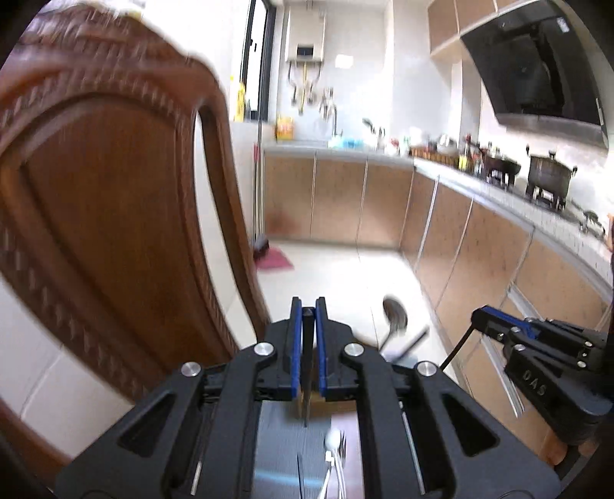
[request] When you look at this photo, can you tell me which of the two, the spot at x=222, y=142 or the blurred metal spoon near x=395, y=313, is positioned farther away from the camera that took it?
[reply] Of the spot at x=222, y=142 and the blurred metal spoon near x=395, y=313, the one sitting further away is the blurred metal spoon near x=395, y=313.
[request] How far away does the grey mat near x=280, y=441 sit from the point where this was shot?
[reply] The distance from the camera to the grey mat near x=280, y=441 is 320 mm.
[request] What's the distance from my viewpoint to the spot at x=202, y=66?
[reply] The z-distance from the camera to the spot at x=202, y=66 is 217 mm.
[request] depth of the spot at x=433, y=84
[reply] Relative to the camera, the spot at x=433, y=84 sits at a depth of 1405 mm.
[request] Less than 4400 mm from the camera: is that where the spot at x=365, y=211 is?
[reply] Yes.
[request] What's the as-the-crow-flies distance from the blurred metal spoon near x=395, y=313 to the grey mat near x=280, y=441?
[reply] As the crow flies, the blurred metal spoon near x=395, y=313 to the grey mat near x=280, y=441 is 317 mm.
